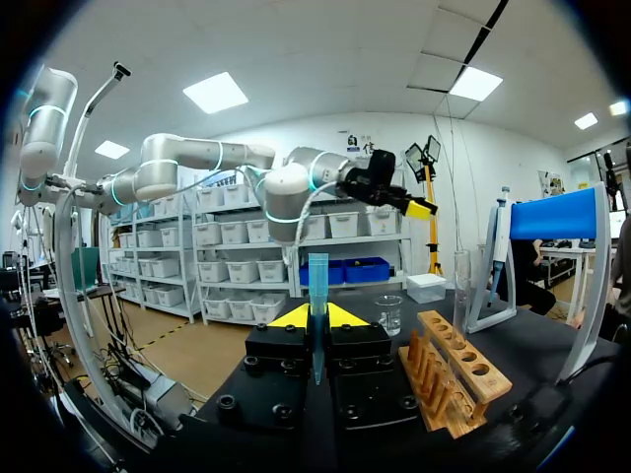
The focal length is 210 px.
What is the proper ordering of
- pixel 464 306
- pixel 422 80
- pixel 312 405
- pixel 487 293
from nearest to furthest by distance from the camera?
pixel 464 306
pixel 312 405
pixel 487 293
pixel 422 80

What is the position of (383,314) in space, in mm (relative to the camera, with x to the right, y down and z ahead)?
(135, 180, 406)

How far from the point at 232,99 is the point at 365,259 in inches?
95.55

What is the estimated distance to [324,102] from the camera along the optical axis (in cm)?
224.9

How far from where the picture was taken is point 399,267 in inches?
92.56

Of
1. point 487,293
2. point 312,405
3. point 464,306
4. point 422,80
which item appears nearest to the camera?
point 464,306

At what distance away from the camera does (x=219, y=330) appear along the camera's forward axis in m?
1.941

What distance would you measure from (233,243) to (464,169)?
3.132 metres

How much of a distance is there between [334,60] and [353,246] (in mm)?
2083

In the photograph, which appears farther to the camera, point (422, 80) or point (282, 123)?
point (282, 123)

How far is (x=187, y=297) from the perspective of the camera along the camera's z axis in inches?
81.92

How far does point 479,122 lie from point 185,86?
162.77 inches

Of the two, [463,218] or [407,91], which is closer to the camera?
[407,91]

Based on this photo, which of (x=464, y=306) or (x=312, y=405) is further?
(x=312, y=405)

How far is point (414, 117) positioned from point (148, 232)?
4.123m

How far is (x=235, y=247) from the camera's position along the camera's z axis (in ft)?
6.723

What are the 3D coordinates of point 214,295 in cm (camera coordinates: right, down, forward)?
(-131.3, 79.8, 227.0)

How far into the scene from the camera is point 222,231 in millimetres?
2083

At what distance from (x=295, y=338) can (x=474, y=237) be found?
3047mm

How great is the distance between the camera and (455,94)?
1.769 metres

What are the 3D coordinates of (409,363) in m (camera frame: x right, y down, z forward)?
(0.147, 0.216, 0.267)

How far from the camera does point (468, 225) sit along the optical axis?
2.284 metres

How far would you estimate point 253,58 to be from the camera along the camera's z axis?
4.490ft
